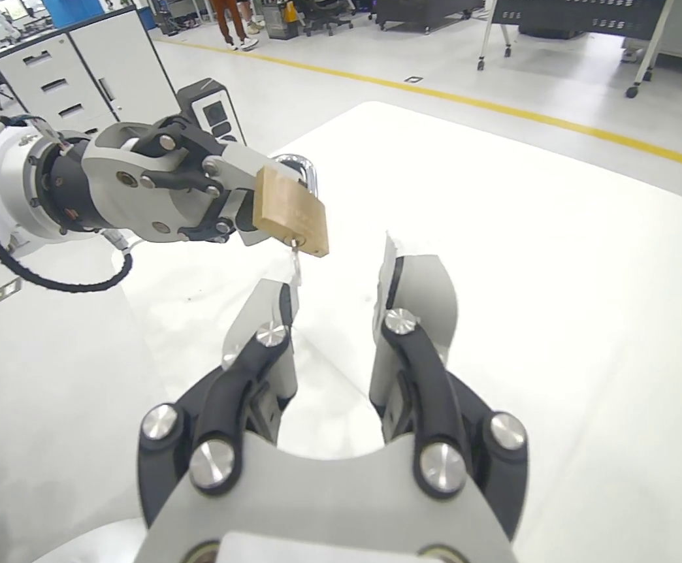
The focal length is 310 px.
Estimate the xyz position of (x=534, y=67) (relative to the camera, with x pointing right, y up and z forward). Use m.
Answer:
(1.518, 1.649, 2.273)

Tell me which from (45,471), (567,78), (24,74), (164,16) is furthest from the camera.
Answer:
(164,16)

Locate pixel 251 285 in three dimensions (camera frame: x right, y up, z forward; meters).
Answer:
(-0.108, -0.005, 0.386)

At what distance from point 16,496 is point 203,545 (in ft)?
4.991

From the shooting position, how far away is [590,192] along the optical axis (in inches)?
15.97

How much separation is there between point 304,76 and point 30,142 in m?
3.273

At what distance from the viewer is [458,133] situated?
0.531 m

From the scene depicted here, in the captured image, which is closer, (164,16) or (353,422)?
(353,422)

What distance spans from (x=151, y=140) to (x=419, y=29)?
4.432 metres

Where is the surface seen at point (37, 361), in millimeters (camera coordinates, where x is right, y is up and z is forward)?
(-1308, -359, 1221)

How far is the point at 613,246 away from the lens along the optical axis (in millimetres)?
350

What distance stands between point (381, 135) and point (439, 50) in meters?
3.088

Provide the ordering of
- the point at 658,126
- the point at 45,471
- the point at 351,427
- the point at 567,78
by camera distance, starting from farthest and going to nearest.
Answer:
the point at 567,78 > the point at 658,126 > the point at 45,471 > the point at 351,427

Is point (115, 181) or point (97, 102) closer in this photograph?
point (115, 181)

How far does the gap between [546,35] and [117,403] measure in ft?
13.715

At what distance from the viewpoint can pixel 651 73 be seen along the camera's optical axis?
6.443ft

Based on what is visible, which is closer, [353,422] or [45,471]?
[353,422]

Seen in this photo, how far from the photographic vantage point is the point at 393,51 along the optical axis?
2.957m

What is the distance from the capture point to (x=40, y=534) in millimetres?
848

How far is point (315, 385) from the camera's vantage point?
0.303 metres

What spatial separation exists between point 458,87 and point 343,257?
8.055ft

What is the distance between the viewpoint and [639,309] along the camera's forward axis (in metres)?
0.303

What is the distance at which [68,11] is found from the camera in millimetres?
1775
